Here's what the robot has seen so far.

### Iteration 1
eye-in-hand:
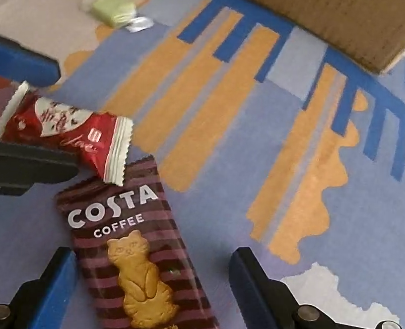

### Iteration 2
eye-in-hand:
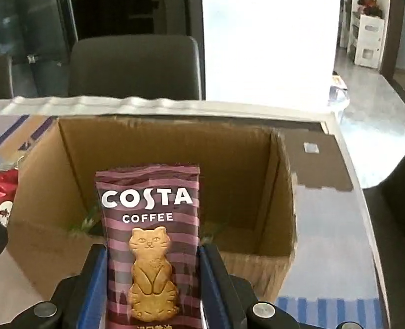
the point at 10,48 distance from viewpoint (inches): 63.1
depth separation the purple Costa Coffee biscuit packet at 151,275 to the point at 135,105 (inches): 21.3
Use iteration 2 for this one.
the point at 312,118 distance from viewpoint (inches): 24.0
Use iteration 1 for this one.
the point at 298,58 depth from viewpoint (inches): 6.8
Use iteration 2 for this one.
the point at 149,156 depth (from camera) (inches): 12.4
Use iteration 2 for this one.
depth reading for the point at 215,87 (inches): 56.2
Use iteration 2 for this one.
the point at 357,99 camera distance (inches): 93.6
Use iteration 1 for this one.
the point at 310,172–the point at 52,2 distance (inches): 7.4
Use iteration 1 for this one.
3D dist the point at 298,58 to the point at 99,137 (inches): 4.9
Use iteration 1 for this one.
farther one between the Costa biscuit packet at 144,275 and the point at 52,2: point at 52,2
